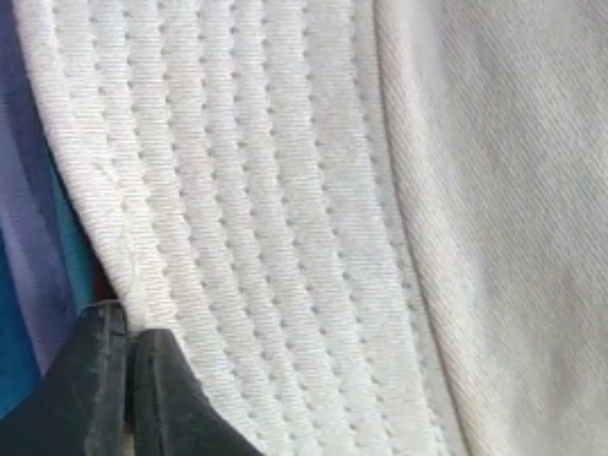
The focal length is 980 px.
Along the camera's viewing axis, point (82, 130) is 13.7 centimeters out.
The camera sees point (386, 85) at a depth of 14.3 centimeters.
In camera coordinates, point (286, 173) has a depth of 14.3 centimeters.
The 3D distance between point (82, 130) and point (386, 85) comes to 4.4 centimeters.
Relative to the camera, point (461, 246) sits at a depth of 14.5 centimeters.
